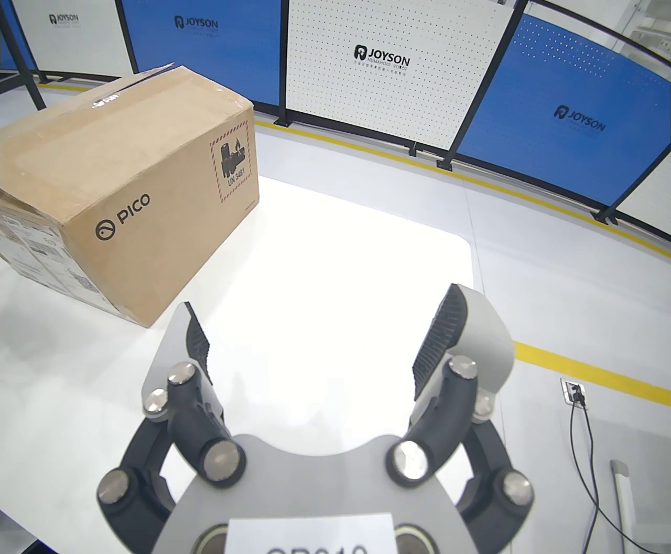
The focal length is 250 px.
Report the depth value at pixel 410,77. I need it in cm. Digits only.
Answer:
180.6
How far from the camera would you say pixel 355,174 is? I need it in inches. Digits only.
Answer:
73.2
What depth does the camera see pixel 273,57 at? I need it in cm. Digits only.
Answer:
193.8
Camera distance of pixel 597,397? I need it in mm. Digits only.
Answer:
1025
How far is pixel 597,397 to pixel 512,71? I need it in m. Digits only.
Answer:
2.039
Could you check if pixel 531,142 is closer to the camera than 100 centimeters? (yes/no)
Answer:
no
